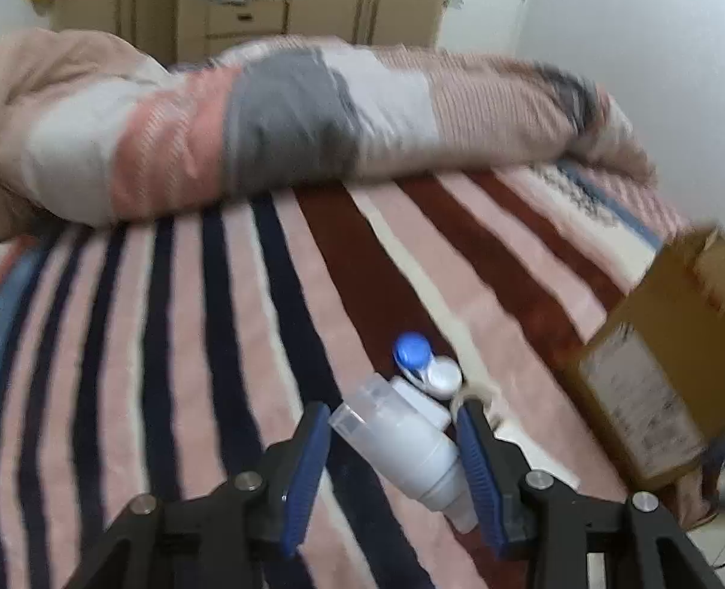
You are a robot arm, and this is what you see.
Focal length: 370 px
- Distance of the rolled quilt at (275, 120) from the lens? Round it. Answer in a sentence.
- Its depth is about 44 cm.
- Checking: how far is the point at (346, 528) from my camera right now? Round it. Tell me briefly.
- Estimated at 21 cm.
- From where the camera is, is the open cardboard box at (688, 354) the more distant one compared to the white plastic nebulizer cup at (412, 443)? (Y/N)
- Y
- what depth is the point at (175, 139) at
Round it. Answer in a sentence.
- I'd estimate 39 cm.
